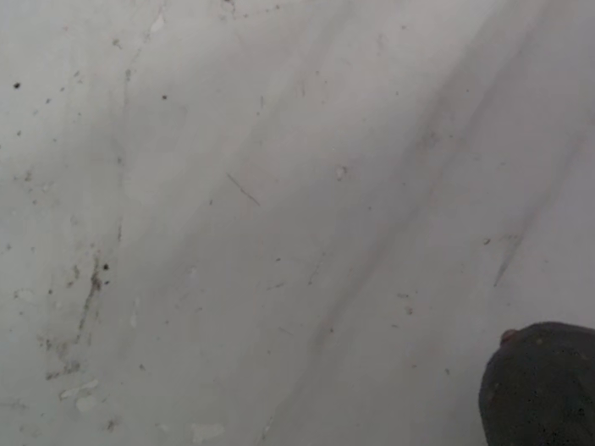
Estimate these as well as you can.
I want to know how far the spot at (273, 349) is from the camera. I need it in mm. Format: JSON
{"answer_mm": 169}
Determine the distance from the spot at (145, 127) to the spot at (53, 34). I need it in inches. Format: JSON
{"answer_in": 1.7}
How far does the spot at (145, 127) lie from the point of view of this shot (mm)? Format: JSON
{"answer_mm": 196}
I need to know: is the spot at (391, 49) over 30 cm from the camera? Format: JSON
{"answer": false}
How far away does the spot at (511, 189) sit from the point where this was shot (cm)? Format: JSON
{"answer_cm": 16.9}
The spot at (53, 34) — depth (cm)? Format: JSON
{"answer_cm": 21.1}
